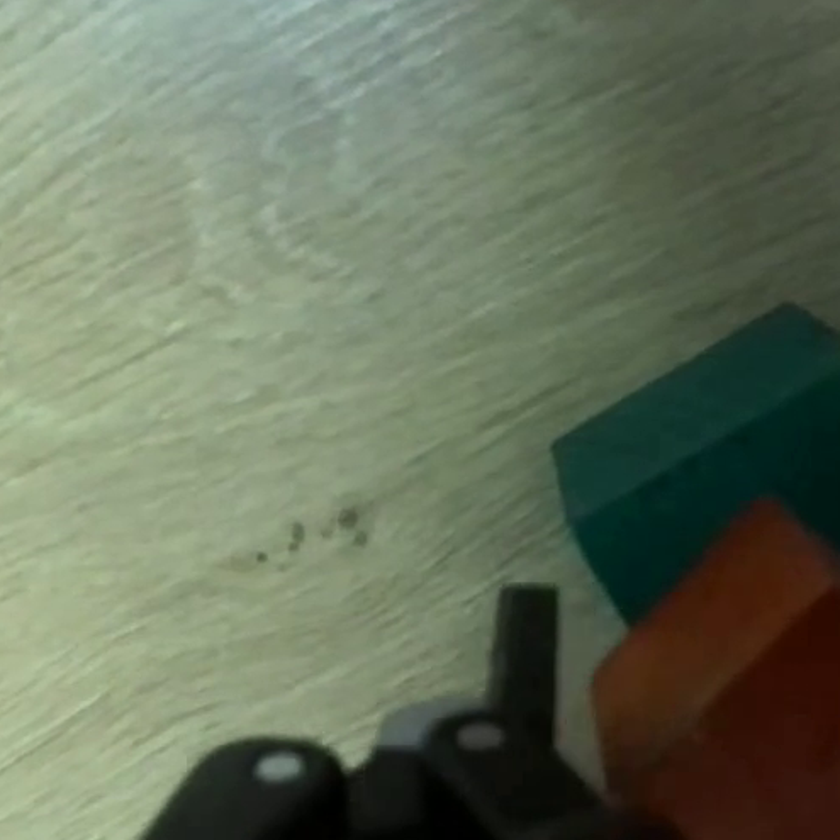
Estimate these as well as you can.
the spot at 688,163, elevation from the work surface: 0.0 inches
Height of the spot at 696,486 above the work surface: 2.2 inches
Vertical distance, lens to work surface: 8.9 inches
